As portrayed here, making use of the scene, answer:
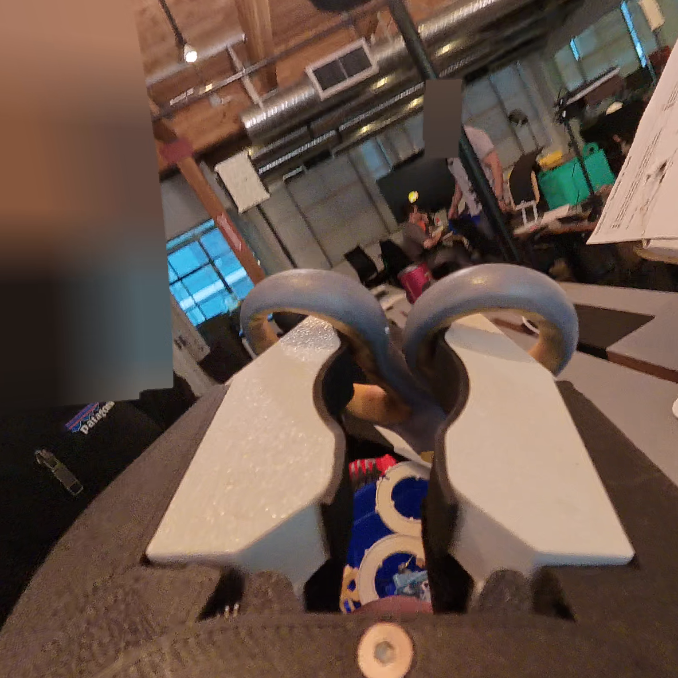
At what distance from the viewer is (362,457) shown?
1.471 ft

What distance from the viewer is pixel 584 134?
3.764 meters

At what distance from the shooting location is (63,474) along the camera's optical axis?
304 mm

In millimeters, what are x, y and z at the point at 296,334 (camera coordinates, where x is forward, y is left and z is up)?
(110, 9, 1)

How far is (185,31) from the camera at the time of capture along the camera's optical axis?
411.7cm

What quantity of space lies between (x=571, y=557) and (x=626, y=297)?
81.8 centimetres

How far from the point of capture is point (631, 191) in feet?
1.532

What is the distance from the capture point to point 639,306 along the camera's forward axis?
673 millimetres

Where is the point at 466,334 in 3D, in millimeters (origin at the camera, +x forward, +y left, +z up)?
(106, -31, 1)

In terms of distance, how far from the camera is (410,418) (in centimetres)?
13.6

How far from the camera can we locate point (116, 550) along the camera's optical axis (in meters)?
0.068

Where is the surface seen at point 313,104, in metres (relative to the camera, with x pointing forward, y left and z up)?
(4.888, 0.217, 2.464)

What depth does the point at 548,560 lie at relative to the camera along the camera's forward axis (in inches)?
2.36

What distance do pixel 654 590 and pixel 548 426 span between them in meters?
0.030
